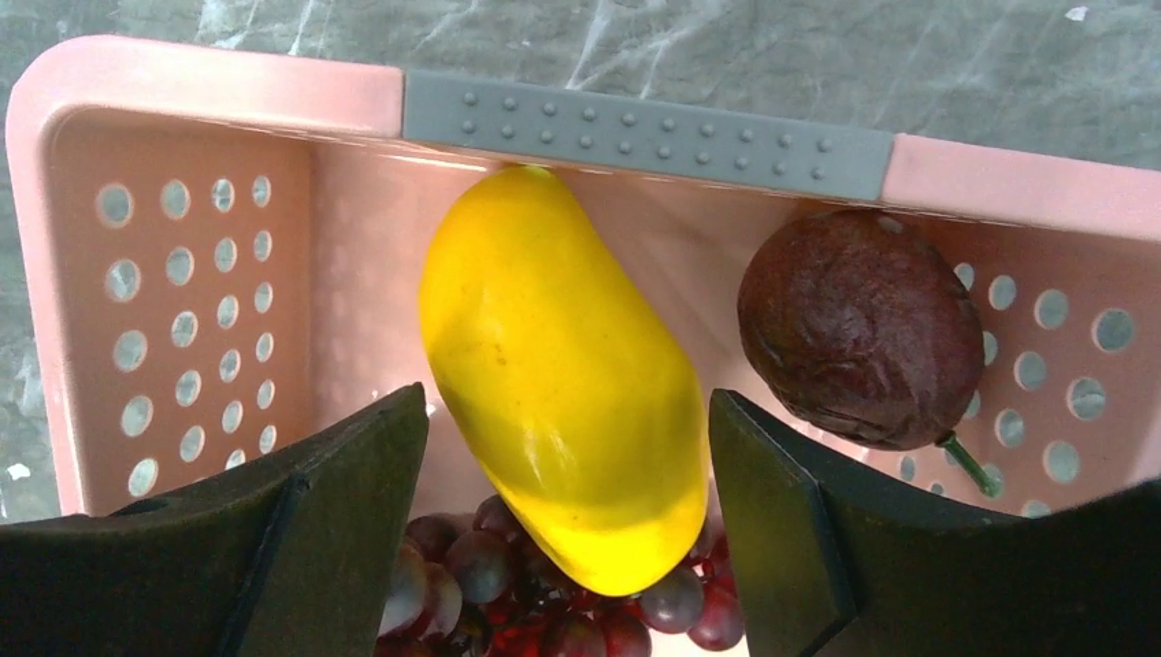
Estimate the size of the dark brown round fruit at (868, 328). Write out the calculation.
True size ≈ 6.0 cm
Edges: (747, 268), (977, 383)
Size in the image = √((977 - 747)² + (383 - 268)²) = 257 px
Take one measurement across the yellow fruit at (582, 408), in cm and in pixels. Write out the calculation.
True size ≈ 10.0 cm
Edges: (446, 217), (684, 552)
Size in the image = √((684 - 446)² + (552 - 217)²) = 411 px
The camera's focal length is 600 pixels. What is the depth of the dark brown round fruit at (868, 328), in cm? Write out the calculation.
Distance from the camera = focal length · true size / size in the image = 600 · 6.0 / 257 = 14.0 cm
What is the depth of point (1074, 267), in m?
0.126
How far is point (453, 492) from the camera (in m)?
0.206
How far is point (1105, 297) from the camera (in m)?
0.119
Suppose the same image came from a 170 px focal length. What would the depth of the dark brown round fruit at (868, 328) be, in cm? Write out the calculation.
Distance from the camera = focal length · true size / size in the image = 170 · 6.0 / 257 = 4.0 cm
